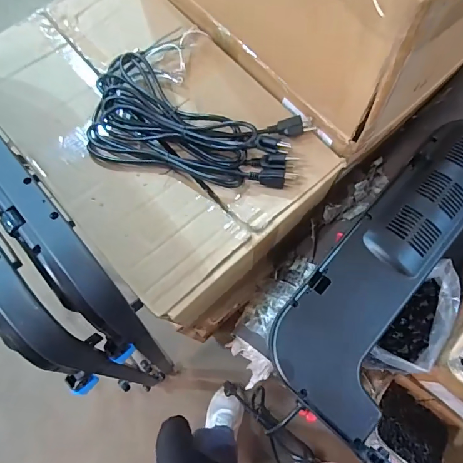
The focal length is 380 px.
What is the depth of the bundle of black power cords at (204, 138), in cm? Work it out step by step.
Endpoints: (97, 105), (295, 158)
Real span: about 30.2 cm
Apparent span = sqrt((295 - 97)^2 + (158 - 105)^2) = 205 px
Distance from the camera = focal length * real span / apparent span = 380 * 30.2 / 205 = 56.0 cm
